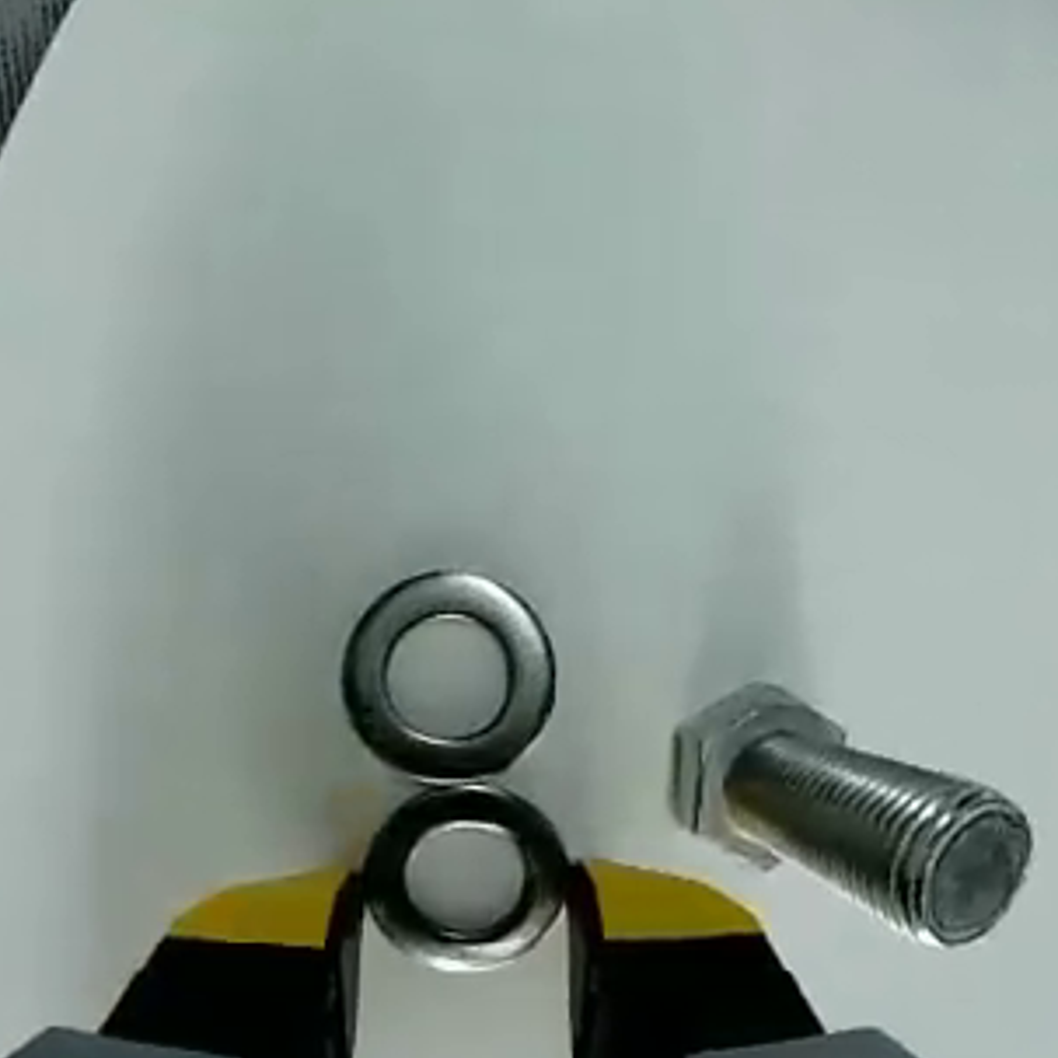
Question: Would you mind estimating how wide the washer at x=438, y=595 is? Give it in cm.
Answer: 3.7

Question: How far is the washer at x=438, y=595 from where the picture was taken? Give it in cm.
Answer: 12.9

